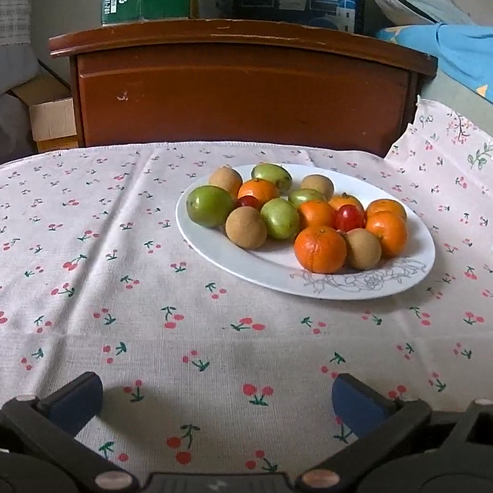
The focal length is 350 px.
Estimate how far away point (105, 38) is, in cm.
32.3
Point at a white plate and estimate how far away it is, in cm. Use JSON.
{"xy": [272, 267], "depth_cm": 21.3}
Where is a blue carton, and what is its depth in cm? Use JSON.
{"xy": [311, 1], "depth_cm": 43.7}
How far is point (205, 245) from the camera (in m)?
0.224
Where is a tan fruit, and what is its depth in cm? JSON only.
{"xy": [243, 227], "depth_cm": 22.6}
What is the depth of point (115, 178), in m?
0.346
